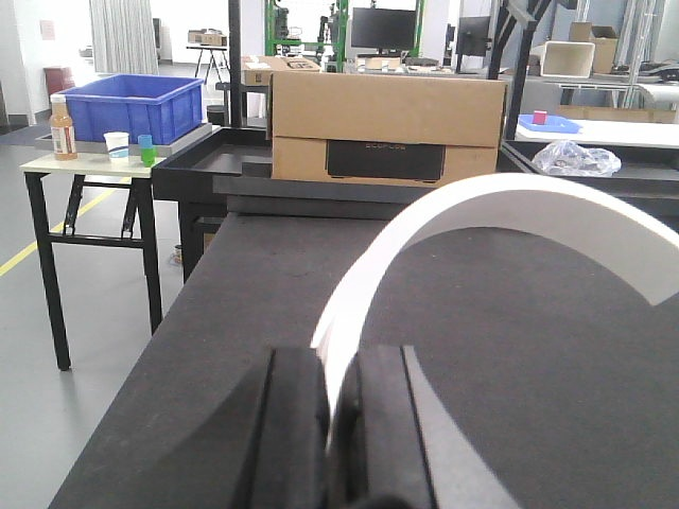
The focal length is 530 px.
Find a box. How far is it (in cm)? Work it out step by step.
Location: (383, 129)
Edges: (269, 125), (499, 134)
Size in the image = √((499 - 269)² + (134 - 125)²) = 230 px
Physical size ≈ 46.1 cm
Distance from the camera = focal length · physical size / size in the image = 530 · 46.1 / 230 = 106.2 cm
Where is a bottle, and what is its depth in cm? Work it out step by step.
Location: (59, 121)
Edges: (57, 95), (66, 159)
Size in the image = √((66 - 57)² + (159 - 95)²) = 65 px
Physical size ≈ 19.2 cm
Distance from the camera = focal length · physical size / size in the image = 530 · 19.2 / 65 = 156.6 cm
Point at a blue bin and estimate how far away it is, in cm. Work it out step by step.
Location: (161, 106)
Edges: (68, 106), (201, 112)
Size in the image = √((201 - 68)² + (112 - 106)²) = 133 px
Physical size ≈ 44.4 cm
Distance from the camera = focal length · physical size / size in the image = 530 · 44.4 / 133 = 176.9 cm
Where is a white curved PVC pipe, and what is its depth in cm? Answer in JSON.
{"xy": [578, 216], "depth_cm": 16.9}
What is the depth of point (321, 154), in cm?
109.3
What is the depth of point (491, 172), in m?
1.086
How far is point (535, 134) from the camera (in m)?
2.323
